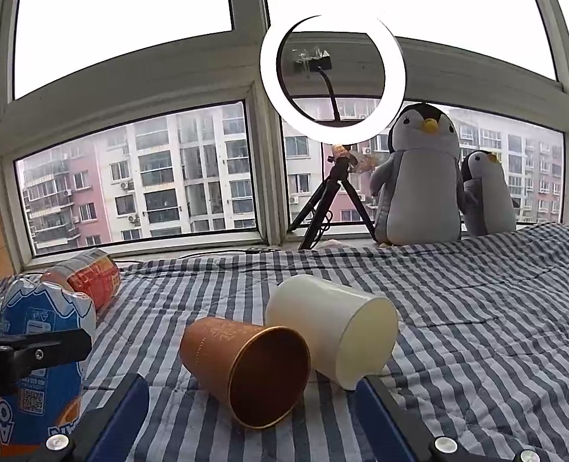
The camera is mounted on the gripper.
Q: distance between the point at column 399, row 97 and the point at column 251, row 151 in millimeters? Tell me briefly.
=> About 323 millimeters.
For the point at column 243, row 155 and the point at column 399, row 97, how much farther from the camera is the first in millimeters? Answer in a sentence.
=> My estimate is 246 millimeters.
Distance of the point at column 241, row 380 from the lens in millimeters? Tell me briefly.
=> Looks like 223 millimeters.
